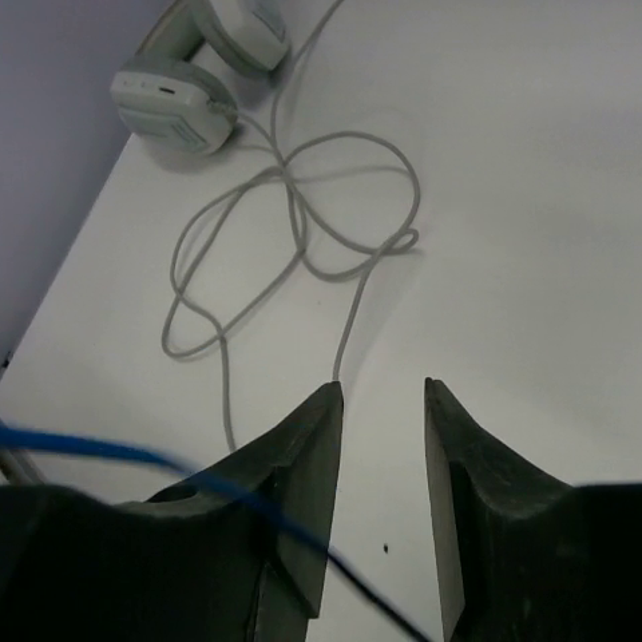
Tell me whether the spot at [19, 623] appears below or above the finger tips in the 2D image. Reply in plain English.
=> The spot at [19, 623] appears below the finger tips in the 2D image.
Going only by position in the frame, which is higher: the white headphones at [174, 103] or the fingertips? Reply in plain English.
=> The white headphones at [174, 103] is higher in the frame.
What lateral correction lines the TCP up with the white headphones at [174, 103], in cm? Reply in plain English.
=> The left/right displacement of the white headphones at [174, 103] relative to the tool tip is 17.9 cm left.
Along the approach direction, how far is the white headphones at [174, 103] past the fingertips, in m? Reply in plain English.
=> Projected onto the approach axis, the distance from the fingertips to the white headphones at [174, 103] comes to 0.336 m.
